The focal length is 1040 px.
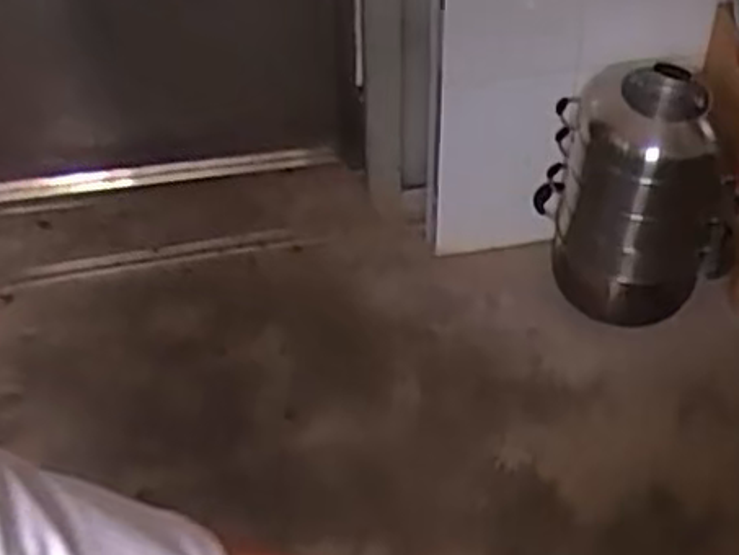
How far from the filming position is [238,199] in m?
2.059

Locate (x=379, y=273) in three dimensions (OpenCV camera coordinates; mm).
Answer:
(20, -8, 1922)

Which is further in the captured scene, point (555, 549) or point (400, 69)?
point (400, 69)

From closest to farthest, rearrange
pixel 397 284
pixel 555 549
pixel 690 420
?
pixel 555 549
pixel 690 420
pixel 397 284

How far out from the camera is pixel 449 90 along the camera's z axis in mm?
1729

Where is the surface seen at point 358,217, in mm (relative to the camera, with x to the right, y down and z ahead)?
(-19, -113, 1979)

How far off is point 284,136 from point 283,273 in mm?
310

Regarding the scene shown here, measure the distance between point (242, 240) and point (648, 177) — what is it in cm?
76.5

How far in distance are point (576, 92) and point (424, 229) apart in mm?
396

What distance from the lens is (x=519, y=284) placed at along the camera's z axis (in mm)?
1896

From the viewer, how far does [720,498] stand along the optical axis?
162.3 centimetres

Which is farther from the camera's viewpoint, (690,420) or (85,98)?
(85,98)

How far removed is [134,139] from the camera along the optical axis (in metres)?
2.010

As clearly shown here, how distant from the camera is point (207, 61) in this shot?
2.005 meters

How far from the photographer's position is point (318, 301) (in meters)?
1.871

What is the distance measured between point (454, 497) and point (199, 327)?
1.749ft

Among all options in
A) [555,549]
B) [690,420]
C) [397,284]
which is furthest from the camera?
[397,284]

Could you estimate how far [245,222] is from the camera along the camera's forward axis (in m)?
2.065

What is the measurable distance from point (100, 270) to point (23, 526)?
1642mm

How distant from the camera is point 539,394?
1746mm

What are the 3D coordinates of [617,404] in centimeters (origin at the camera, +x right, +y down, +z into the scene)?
(42.3, 21.5, 173.1)

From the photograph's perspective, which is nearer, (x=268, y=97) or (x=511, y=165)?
(x=511, y=165)

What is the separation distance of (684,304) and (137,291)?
0.978m
